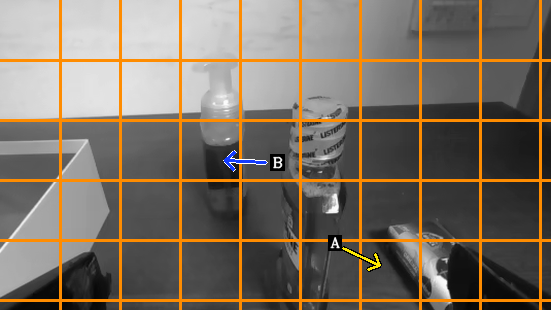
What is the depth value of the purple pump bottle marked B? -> About 0.334 metres
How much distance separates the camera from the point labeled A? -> About 0.316 metres
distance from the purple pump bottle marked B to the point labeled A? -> About 0.177 metres
